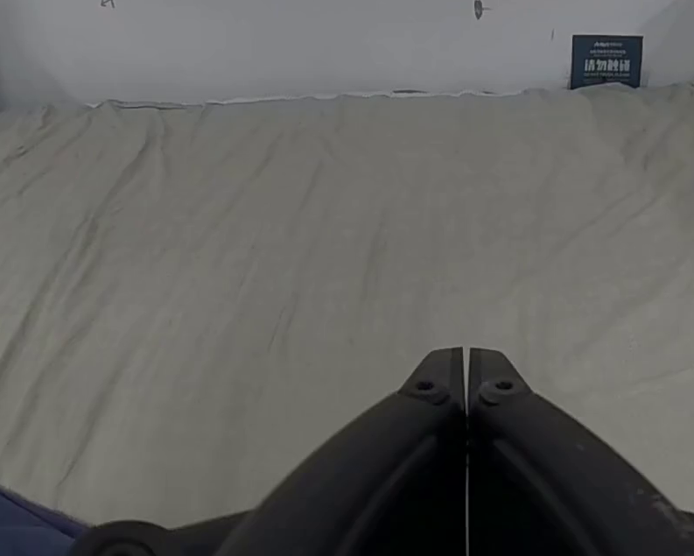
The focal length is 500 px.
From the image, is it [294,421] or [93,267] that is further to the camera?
[93,267]

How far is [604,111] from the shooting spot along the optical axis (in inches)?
32.71

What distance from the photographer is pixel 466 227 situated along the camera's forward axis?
588 mm

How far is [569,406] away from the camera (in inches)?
14.92

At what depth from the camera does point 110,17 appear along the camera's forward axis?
1138 millimetres

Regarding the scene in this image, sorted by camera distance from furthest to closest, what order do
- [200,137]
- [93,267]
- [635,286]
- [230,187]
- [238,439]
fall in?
1. [200,137]
2. [230,187]
3. [93,267]
4. [635,286]
5. [238,439]

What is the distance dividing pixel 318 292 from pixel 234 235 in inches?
6.55

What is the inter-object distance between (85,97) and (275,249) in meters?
1.090

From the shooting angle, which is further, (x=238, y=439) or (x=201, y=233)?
(x=201, y=233)

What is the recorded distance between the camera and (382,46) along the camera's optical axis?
1.052 m

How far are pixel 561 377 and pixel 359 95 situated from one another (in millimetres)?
916

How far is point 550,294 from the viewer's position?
1.552 ft

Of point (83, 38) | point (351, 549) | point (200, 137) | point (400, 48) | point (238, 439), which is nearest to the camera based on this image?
point (351, 549)

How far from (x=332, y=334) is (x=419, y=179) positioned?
0.313 meters

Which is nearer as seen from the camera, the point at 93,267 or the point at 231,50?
the point at 93,267

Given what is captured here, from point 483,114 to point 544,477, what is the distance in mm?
924

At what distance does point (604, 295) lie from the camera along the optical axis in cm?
45.6

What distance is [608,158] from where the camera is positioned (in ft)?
2.187

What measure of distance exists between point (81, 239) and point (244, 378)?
14.44 inches

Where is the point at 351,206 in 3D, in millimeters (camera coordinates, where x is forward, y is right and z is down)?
(659, 5, -94)

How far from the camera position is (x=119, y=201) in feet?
2.416

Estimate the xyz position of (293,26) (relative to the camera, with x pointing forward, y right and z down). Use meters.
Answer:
(1.062, -0.147, -0.571)

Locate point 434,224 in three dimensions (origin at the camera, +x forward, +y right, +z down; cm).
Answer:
(60.1, 10.6, -6.4)
